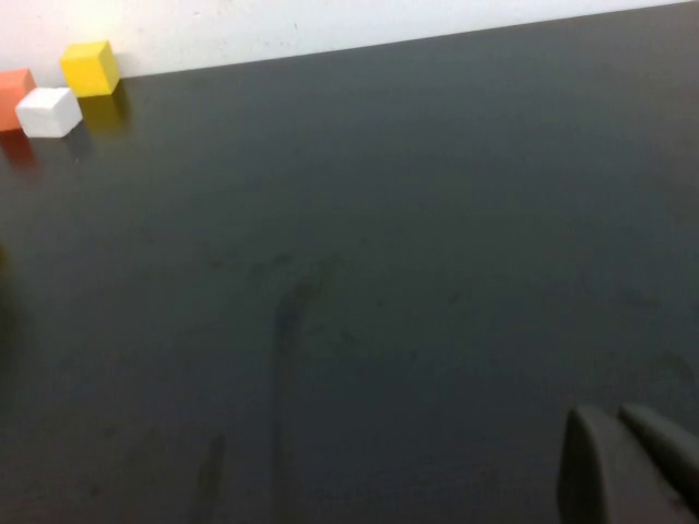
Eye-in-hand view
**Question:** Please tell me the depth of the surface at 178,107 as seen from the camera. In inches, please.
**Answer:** 22.5in.

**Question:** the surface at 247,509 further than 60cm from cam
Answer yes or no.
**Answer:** No.

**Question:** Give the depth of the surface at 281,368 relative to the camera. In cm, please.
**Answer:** 33.3cm.

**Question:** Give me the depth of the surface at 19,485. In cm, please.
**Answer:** 29.4cm.

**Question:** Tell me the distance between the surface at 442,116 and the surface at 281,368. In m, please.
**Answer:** 0.277m.

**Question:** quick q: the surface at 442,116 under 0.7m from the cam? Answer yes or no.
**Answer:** Yes.

